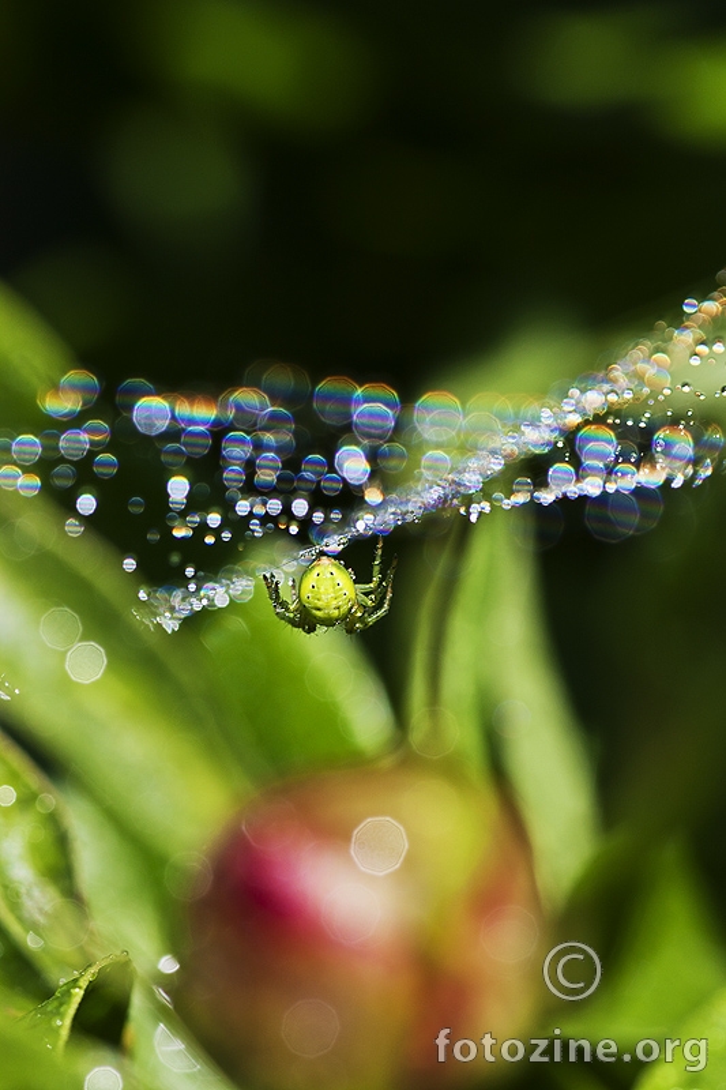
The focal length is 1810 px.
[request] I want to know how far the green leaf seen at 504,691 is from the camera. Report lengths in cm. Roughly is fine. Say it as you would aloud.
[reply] fifteen centimetres
